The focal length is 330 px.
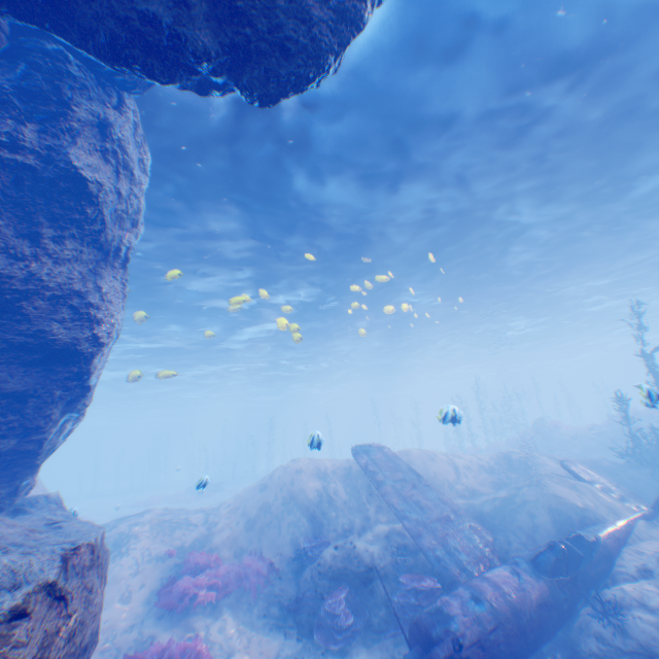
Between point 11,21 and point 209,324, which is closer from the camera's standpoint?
point 11,21

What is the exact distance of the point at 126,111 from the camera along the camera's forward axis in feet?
23.3

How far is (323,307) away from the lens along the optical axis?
2272 cm

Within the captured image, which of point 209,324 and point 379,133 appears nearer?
point 379,133

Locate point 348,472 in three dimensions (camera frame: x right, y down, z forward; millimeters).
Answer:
(827, 6191, 14305)

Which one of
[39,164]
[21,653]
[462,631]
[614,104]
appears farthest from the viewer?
[614,104]

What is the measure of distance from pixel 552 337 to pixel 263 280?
1551 inches

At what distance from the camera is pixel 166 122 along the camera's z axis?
28.8ft

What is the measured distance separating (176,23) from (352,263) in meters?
13.4

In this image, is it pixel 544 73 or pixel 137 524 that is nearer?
pixel 544 73

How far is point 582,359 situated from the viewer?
65.7 meters

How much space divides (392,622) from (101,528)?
24.1 feet

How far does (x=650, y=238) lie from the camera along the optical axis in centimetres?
1855

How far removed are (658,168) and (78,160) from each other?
19.1 metres

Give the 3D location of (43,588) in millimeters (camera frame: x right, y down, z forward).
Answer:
(-3348, 3035, 3861)

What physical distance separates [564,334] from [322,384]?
35.3 meters

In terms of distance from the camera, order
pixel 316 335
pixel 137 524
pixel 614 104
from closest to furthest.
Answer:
pixel 614 104, pixel 137 524, pixel 316 335

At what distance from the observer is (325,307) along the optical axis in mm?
22766

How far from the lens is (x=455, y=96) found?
29.6ft

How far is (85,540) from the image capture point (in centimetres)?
503

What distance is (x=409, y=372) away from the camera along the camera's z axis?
54844mm

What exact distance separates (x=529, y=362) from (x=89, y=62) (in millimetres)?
69919

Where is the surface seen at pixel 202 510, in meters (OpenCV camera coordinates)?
(-5.87, 8.34, 15.20)
